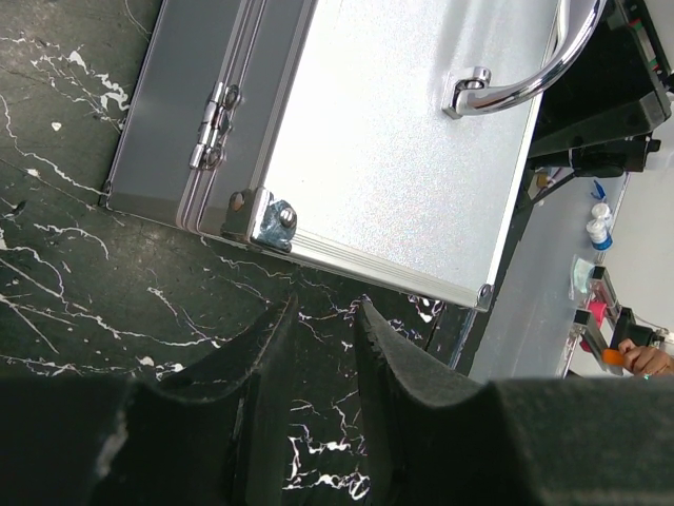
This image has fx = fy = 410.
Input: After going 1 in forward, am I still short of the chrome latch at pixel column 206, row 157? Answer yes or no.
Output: Yes
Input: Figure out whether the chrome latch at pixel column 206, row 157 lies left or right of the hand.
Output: left
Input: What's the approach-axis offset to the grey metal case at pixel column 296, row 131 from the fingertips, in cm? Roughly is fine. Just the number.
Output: 3
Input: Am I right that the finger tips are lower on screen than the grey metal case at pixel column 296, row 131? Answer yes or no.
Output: Yes
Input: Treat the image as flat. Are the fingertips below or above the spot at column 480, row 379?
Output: Above
